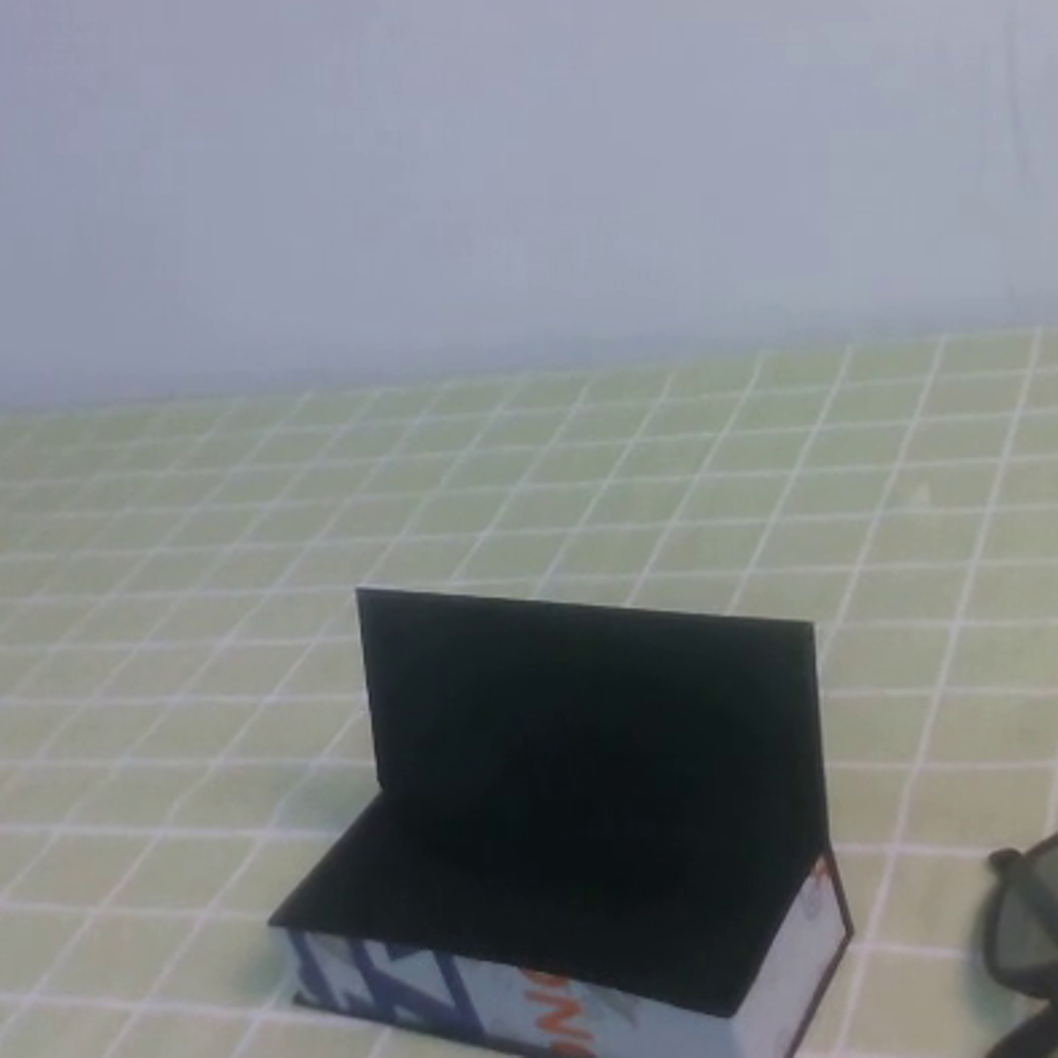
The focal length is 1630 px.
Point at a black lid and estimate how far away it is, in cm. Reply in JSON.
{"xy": [601, 803], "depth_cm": 49.5}
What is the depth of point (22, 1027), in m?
0.559
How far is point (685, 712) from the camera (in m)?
0.476
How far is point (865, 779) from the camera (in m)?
0.561
